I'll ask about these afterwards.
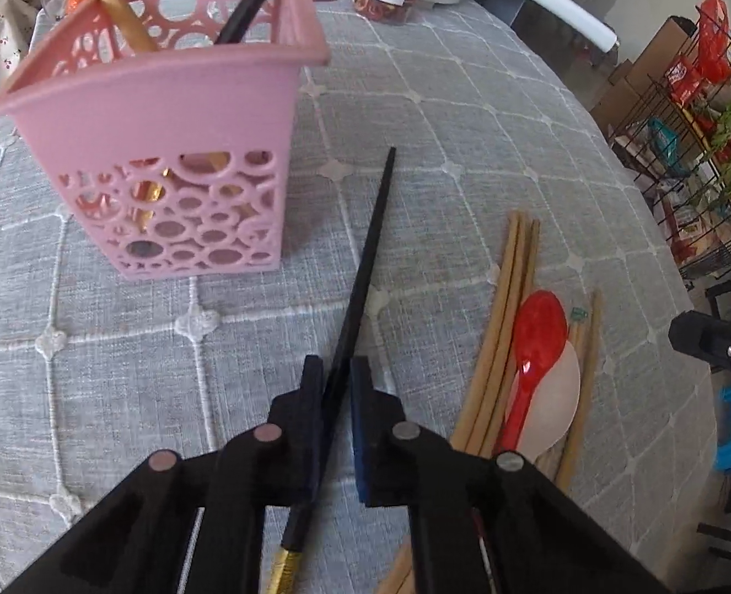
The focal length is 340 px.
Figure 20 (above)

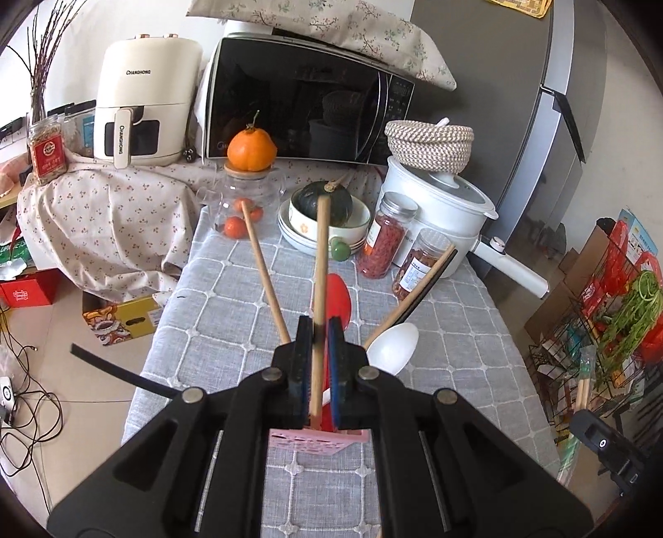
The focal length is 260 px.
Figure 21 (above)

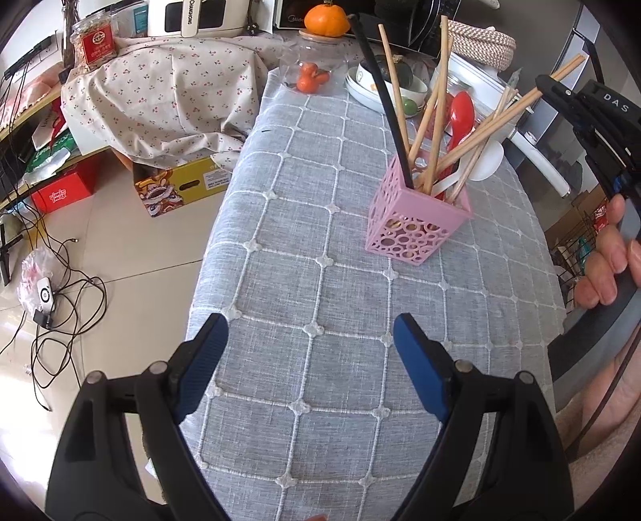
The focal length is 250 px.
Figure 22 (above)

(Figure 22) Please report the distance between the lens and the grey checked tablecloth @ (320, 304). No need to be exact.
The grey checked tablecloth @ (320, 304) sits about 0.22 m away.
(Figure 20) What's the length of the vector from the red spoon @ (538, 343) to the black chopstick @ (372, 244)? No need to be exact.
Looks like 0.09 m.
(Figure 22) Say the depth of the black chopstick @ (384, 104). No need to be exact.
It's 0.11 m away.
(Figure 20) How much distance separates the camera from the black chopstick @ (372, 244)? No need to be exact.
Estimated at 0.15 m.
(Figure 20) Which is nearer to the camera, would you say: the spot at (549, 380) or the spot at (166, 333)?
The spot at (166, 333), it seems.
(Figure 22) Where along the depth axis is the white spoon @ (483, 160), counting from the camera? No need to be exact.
Estimated at 0.17 m.
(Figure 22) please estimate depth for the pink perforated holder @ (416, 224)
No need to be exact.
Roughly 0.21 m from the viewpoint.
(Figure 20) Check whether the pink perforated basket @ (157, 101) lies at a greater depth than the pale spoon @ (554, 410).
Nope
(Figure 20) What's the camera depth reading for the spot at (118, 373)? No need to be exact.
Somewhere near 0.10 m.
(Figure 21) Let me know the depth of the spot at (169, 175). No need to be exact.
Approximately 0.43 m.
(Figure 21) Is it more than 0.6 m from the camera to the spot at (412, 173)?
Nope
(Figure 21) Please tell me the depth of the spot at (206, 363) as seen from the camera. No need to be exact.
I'd say 0.26 m.
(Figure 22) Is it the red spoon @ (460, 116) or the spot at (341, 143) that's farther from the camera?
The spot at (341, 143) is the farther one.
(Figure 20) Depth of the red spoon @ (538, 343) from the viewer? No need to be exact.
Its depth is about 0.14 m.
